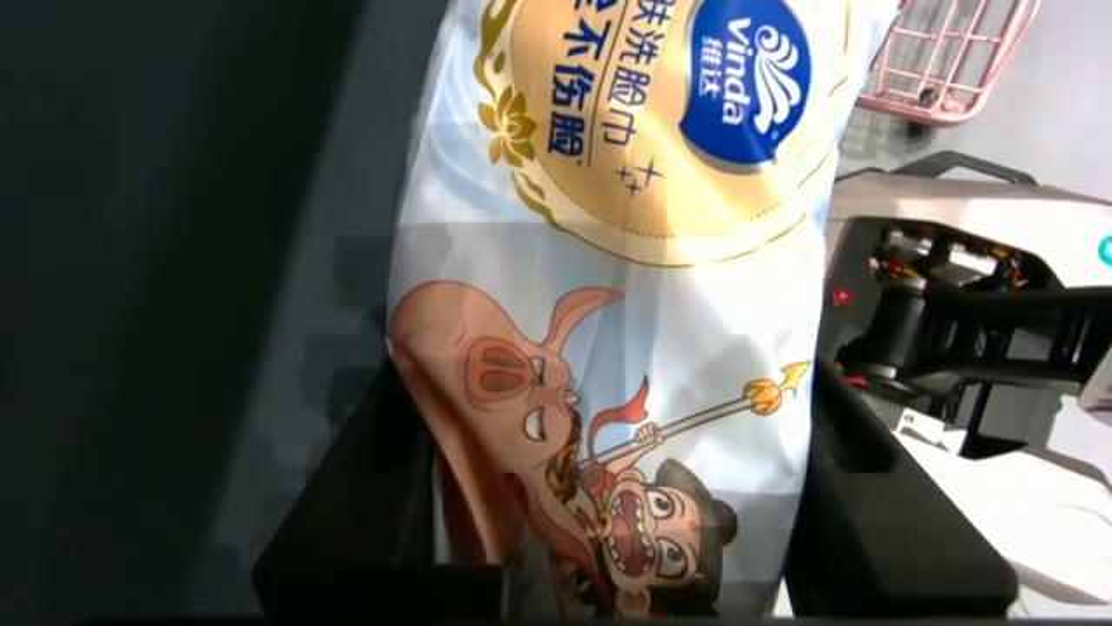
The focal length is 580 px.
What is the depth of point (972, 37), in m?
1.04
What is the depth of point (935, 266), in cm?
89.1
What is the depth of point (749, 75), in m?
0.08
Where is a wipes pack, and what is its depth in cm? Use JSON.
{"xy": [631, 120], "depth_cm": 8.5}
